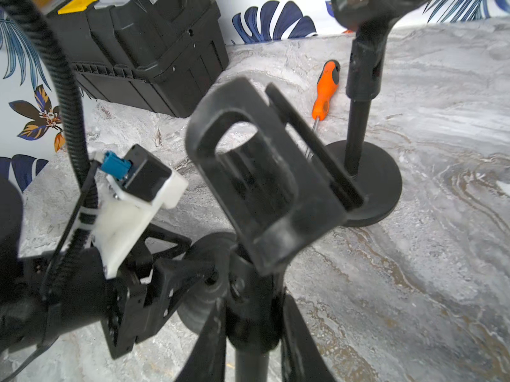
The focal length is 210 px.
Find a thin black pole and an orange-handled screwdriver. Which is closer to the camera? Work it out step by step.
Thin black pole: at (360, 106), depth: about 17.5 cm
Orange-handled screwdriver: at (330, 74), depth: about 34.5 cm
Compare the depths: 17.5 < 34.5
Answer: thin black pole
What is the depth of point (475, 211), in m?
0.228
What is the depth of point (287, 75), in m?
0.428
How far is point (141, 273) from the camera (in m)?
0.191
